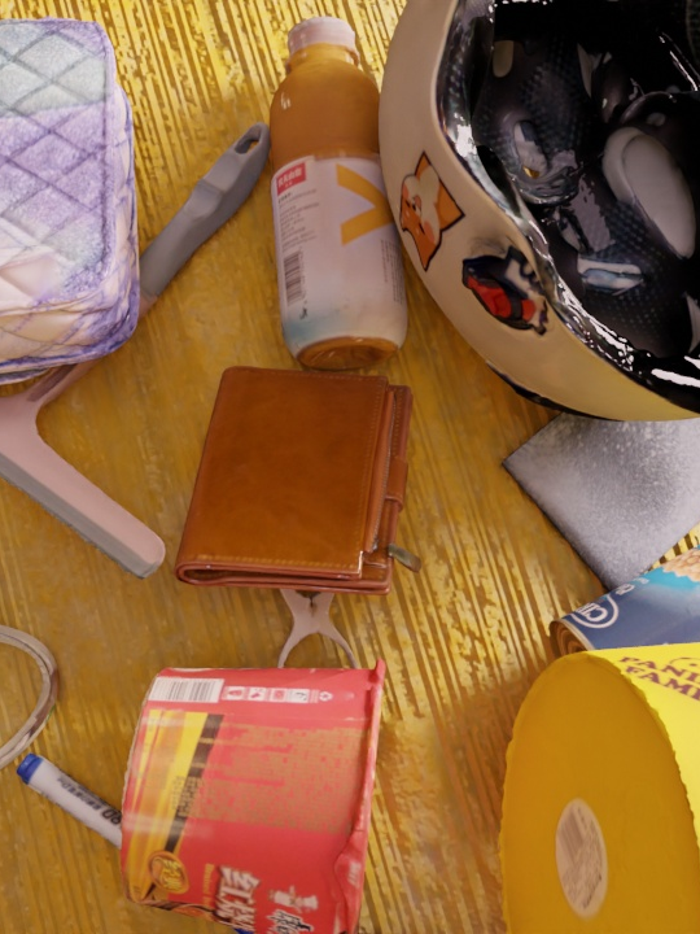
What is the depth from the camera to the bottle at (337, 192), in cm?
64.6
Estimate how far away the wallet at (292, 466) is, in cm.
60.2
